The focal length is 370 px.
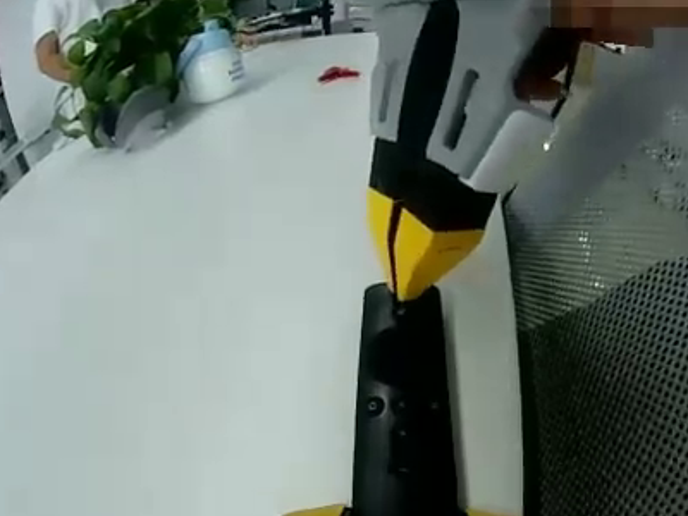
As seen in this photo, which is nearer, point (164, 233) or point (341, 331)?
point (341, 331)

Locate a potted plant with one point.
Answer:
(141,50)

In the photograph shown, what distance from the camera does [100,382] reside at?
0.170m

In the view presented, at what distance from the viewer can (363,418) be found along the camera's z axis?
0.426 ft

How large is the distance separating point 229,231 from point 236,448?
0.159 metres

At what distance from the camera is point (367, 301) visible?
7.07 inches

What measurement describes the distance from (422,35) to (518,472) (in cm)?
16.6

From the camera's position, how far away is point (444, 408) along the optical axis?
13.1 centimetres

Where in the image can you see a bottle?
[210, 64]

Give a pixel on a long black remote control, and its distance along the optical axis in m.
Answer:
(403, 420), 0.117 m

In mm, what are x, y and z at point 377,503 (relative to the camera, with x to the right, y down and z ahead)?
(8, 76, 95)

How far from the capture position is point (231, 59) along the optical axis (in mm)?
550

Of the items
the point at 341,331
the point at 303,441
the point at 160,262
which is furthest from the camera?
the point at 160,262

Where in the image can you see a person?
[73, 4]

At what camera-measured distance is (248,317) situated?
0.191m

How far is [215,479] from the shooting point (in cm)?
12.6

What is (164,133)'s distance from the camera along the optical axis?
0.499 meters

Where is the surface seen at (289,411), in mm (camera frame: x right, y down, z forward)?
(-25, 65, 147)

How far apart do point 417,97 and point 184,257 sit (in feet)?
0.627

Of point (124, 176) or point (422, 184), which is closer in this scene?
point (422, 184)

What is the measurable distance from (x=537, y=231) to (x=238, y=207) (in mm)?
216
